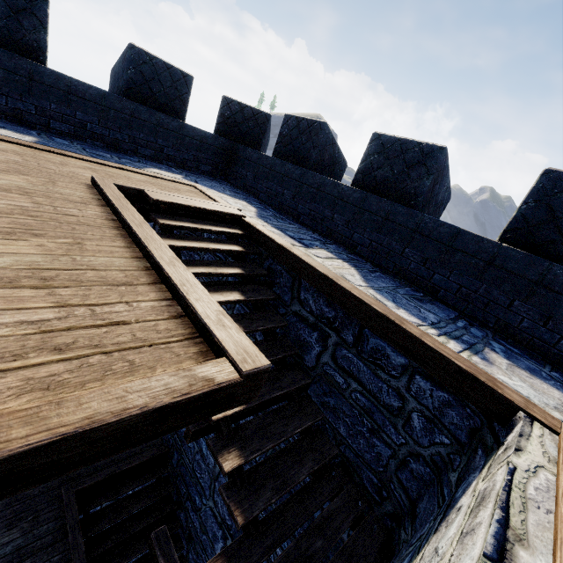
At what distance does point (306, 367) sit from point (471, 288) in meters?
2.43

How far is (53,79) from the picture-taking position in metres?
4.89

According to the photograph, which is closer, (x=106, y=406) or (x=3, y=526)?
(x=106, y=406)

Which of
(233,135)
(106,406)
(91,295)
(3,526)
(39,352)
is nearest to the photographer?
(106,406)

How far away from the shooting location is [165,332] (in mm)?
1437

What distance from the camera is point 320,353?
12.0 feet

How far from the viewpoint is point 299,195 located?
19.1 ft

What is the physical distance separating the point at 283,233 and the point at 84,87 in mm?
4665

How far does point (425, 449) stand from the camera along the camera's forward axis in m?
2.73

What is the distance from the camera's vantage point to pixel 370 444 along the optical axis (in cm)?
318

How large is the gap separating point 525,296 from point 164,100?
7525 millimetres

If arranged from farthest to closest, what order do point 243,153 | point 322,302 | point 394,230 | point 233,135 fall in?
1. point 233,135
2. point 243,153
3. point 394,230
4. point 322,302

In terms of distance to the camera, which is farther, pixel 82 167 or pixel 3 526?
pixel 3 526

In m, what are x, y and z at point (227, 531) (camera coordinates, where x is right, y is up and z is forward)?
(-1.02, -4.70, 5.29)

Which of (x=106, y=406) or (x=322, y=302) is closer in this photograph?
(x=106, y=406)

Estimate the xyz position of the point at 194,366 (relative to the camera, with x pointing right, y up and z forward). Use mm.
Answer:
(-377, -369, 1225)

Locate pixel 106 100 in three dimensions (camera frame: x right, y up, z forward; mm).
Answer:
(-3387, 3507, 5461)

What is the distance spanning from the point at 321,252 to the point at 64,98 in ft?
17.8

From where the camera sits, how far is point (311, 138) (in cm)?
594

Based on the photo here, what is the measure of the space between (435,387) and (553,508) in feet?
4.67

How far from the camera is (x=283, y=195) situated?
20.2 feet

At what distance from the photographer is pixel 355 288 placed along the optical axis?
3.11m

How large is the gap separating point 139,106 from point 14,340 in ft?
21.0
